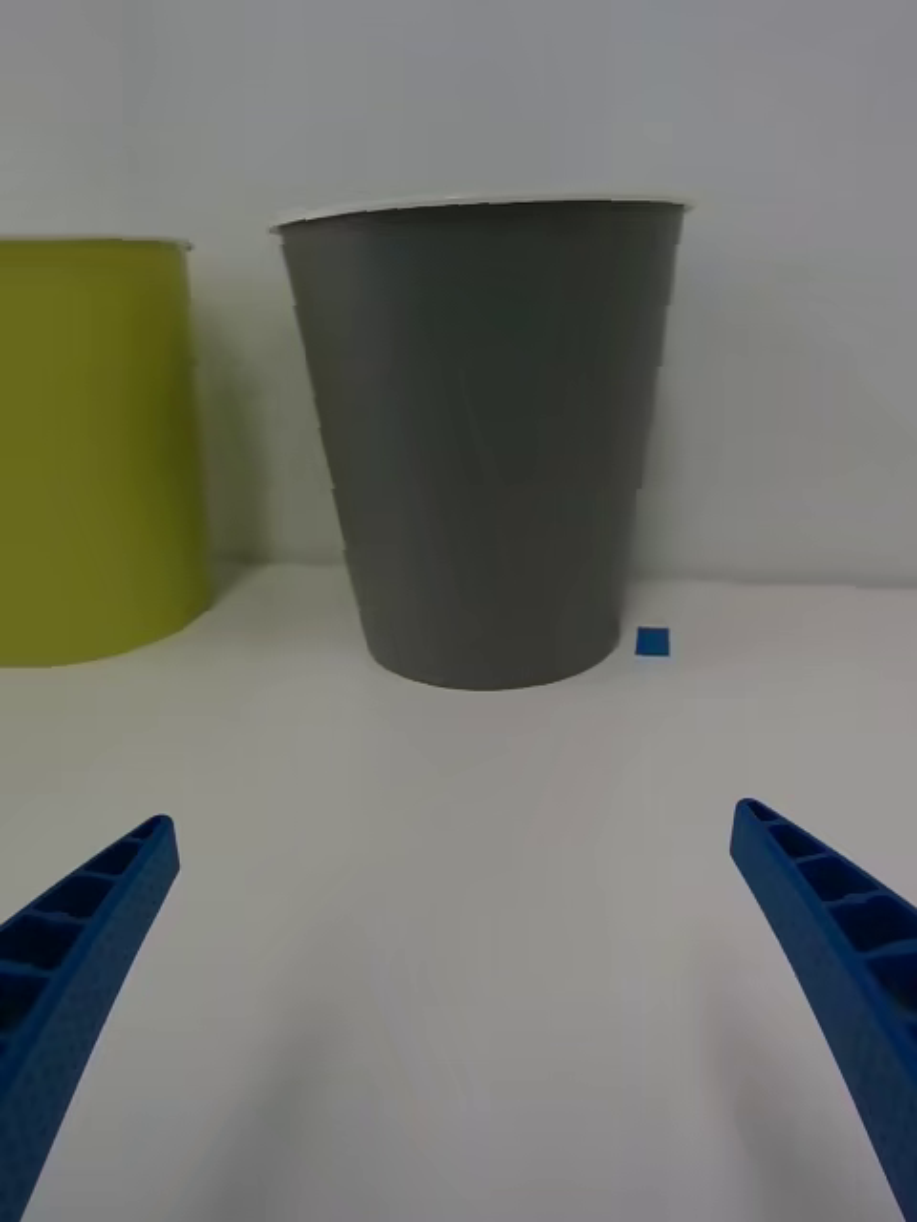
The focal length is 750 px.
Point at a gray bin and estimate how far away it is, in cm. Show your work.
Position in the image: (486, 422)
Opposite edges: (481, 204), (495, 687)
Size in the image = √((495 − 481)² + (687 − 204)²) = 483 px
Actual size ≈ 22.4 cm
Depth = focal length × actual size / size in the image = 750 × 22.4 / 483 = 34.8 cm
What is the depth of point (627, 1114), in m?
0.191
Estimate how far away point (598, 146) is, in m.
0.434
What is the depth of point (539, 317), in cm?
30.8
